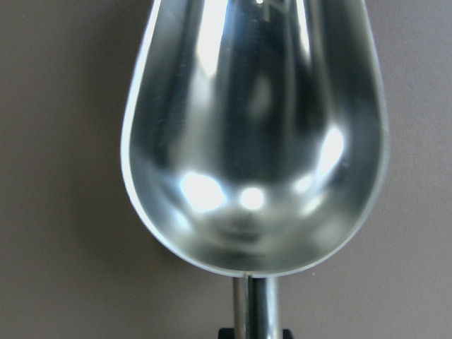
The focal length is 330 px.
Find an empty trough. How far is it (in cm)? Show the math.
Position in the image: (255, 141)
Edges: (121, 169), (385, 169)
Size in the image = 385 - 121 = 264 px
Physical size ≈ 11.4 cm
Distance from the camera = focal length × physical size / size in the image = 330 × 11.4 / 264 = 14.2 cm
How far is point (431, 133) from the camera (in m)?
0.164
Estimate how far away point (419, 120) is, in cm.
16.3
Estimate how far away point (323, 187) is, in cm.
13.9
